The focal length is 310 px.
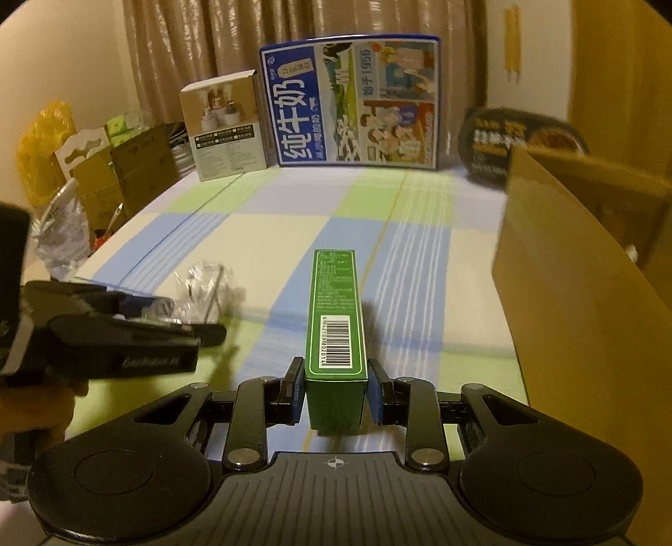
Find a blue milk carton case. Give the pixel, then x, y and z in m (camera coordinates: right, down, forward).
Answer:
(353, 101), at (0.028, -0.284, 0.412)

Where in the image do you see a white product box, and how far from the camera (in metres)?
[227, 126], 0.458 metres

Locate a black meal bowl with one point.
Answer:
(504,139)

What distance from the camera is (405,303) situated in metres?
0.257

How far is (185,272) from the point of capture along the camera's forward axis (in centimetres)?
31.7

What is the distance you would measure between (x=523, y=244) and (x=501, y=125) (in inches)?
10.93

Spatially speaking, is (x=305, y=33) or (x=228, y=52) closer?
(x=305, y=33)

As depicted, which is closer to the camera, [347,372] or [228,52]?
[347,372]

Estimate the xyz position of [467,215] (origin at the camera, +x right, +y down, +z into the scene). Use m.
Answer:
(0.162, -0.092, 0.354)

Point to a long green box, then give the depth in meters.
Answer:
(336, 319), 0.136 meters

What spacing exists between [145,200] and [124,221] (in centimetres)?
12.9

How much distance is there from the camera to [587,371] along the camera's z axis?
0.350 ft

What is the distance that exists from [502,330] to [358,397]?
15.9 centimetres

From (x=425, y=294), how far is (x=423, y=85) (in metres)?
0.319

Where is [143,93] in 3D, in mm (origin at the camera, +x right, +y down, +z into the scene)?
(-1075, -1106, 1260)

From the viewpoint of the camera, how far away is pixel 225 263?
1.060 feet

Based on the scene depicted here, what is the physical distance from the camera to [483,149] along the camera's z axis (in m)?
0.383

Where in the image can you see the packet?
(206, 286)

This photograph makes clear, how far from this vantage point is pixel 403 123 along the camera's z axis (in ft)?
1.370

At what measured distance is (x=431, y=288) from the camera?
26.6 cm

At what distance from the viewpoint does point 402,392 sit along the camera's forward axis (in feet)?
0.319

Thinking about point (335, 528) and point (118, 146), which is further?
point (118, 146)

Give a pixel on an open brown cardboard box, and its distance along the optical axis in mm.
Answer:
[567,303], 131 mm
